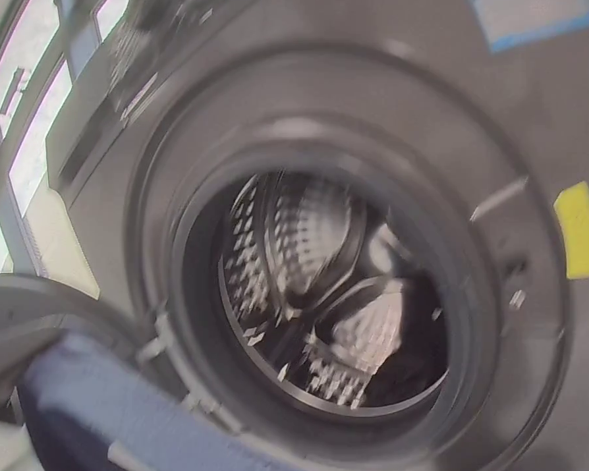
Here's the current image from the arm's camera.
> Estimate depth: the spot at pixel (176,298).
It's 37.7 cm away.
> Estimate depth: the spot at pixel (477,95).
It's 18.9 cm away.
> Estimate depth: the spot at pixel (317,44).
It's 23.8 cm away.
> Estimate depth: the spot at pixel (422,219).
It's 22.4 cm away.
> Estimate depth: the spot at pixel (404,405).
It's 33.2 cm away.
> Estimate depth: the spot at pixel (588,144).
It's 15.6 cm away.
